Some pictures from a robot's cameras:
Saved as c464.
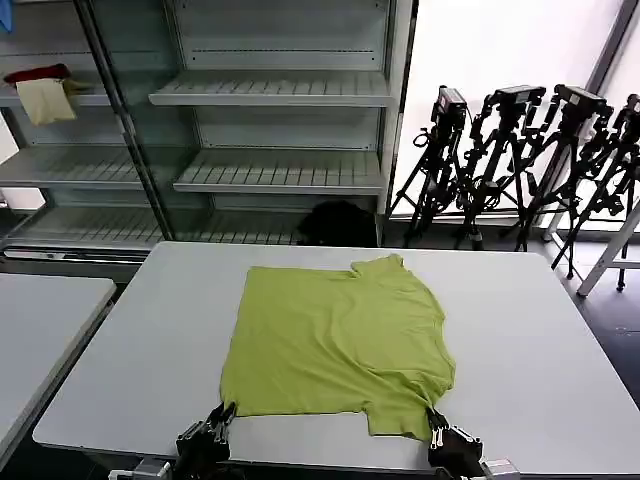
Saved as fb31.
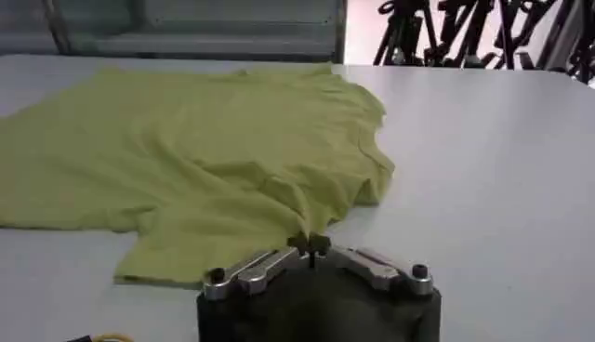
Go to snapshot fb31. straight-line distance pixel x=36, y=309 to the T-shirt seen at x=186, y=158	6.8 in.
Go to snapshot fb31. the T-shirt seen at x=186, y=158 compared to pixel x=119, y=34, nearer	The T-shirt seen at x=186, y=158.
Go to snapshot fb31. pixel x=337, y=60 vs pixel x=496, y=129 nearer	Pixel x=496, y=129.
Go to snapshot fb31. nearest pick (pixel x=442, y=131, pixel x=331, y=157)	Pixel x=331, y=157.
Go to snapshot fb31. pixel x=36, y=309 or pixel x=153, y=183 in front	Pixel x=36, y=309.
